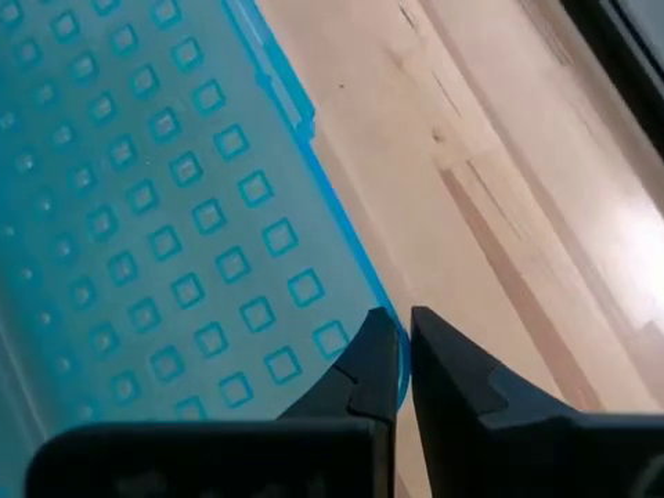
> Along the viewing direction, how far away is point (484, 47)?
Approx. 25.0 cm.
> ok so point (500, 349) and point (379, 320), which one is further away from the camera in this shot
Point (500, 349).
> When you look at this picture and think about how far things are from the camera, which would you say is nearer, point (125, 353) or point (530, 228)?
Point (125, 353).
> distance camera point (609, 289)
Approx. 22.3 cm.
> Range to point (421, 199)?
Approx. 21.5 cm.
